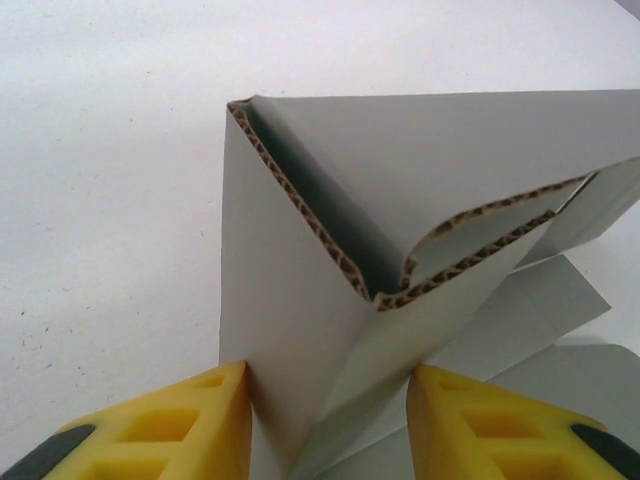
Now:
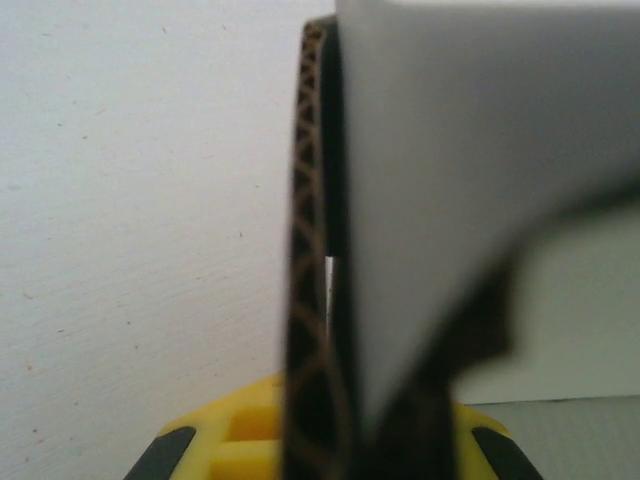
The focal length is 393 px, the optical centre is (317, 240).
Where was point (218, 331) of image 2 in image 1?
[191, 297]
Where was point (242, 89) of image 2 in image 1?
[186, 145]
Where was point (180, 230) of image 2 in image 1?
[155, 238]
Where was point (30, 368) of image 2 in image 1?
[68, 332]
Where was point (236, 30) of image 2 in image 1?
[177, 111]
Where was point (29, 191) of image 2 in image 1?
[55, 231]
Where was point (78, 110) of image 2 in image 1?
[79, 180]
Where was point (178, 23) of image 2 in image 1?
[136, 116]
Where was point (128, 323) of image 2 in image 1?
[127, 299]
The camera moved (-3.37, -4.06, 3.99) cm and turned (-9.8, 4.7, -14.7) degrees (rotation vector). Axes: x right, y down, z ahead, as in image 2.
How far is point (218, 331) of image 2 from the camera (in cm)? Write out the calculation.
Same point in image 1: (191, 297)
Lens distortion: small
Without the rotation = (191, 297) rotated by (9.8, -4.7, 14.7) degrees = (153, 192)
Disparity in y = 192 − 331 = -139 px
Pixels from centre = 192 − 240 = -48 px
Depth = (focal length × move down − pixels from centre × move ahead) ÷ disparity = (393 × (-4.06) − (-48) × 3.99) ÷ (-139) = (-1595.58 − (-191.52)) ÷ (-139) = -1404.06 ÷ (-139) = 10.1 cm
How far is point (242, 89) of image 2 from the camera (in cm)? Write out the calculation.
Same point in image 1: (186, 145)
Lens distortion: small
Without the rotation = (186, 145) rotated by (9.8, -4.7, 14.7) degrees = (180, 28)
Disparity in x = 180 − 242 = -62 px
Pixels from centre = 180 − 317 = -137 px
Depth = (focal length × move right − pixels from centre × move ahead) ÷ disparity = (393 × (-3.37) − (-137) × 3.99) ÷ (-62) = (-1324.41 − (-546.63)) ÷ (-62) = -777.78 ÷ (-62) = 12.5 cm
